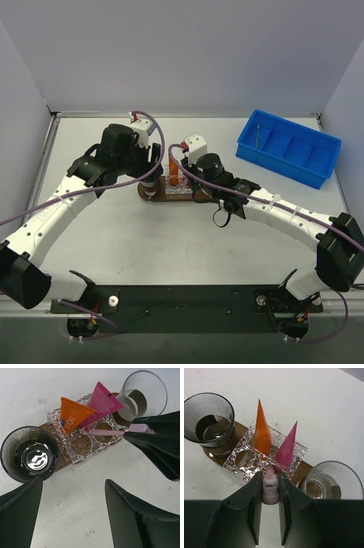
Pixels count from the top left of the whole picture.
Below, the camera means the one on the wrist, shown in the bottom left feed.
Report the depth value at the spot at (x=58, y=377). 37.9 centimeters
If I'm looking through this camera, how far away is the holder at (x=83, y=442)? 27.8 centimeters
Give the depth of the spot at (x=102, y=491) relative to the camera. 39.2 centimeters
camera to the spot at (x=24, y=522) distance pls 10.1 centimeters
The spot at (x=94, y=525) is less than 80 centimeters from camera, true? yes
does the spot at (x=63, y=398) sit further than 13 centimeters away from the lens yes
